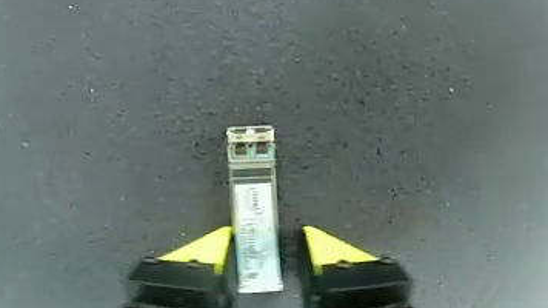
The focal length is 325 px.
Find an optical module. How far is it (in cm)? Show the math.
Position in the image: (256, 210)
Edges: (231, 211), (277, 208)
Apparent size = √((277 - 231)² + (211 - 208)²) = 46 px
True size ≈ 1.5 cm
Distance = focal length × true size / apparent size = 325 × 1.5 / 46 = 10.6 cm
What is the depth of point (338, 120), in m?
0.10
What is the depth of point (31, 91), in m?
0.10
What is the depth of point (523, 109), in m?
0.11
